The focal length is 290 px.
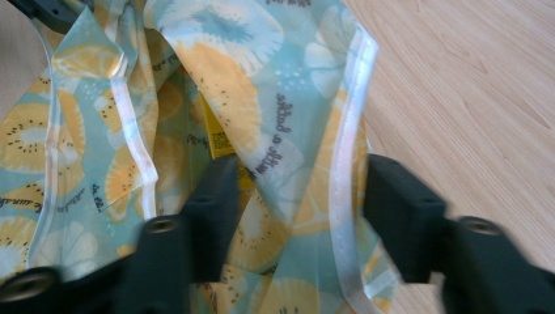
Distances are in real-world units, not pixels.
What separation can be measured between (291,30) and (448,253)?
0.100 metres

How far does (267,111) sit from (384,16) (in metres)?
0.264

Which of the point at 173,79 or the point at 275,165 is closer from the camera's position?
the point at 275,165

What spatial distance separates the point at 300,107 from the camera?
10.3cm

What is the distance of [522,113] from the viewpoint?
0.255m

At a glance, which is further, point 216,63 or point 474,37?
point 474,37

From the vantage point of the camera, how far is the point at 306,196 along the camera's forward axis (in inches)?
3.51

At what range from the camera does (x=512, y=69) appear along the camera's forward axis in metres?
0.281

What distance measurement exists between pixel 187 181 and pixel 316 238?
0.412ft

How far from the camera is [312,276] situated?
8.5 cm

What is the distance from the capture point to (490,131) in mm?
241

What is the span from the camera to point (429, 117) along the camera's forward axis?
0.242 m

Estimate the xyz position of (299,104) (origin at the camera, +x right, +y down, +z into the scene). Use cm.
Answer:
(0.8, -1.9, 10.4)

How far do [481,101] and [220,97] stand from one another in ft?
0.835

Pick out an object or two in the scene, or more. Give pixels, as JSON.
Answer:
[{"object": "yellow carton", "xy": [216, 134]}]

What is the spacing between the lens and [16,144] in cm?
15.2

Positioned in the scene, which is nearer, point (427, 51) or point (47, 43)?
point (47, 43)

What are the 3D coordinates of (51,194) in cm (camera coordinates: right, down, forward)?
(-11.4, 1.9, 14.3)
